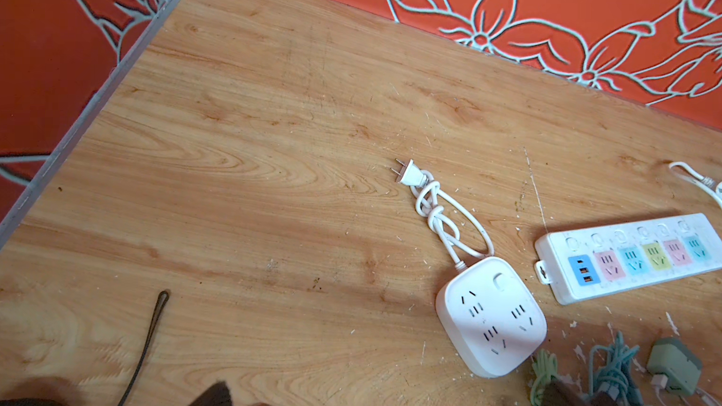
[request] If the left and right halves of the photo were swapped, would the white power strip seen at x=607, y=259 end up in the left half?
[reply] yes
[request] If I nudge the white power strip horizontally to decrease its separation from the gripper, does it move right or left?
[reply] left
